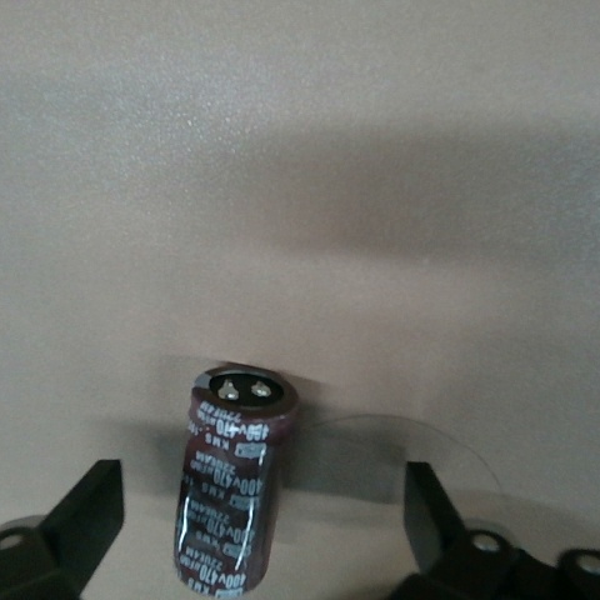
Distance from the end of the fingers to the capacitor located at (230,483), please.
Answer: 3.9cm
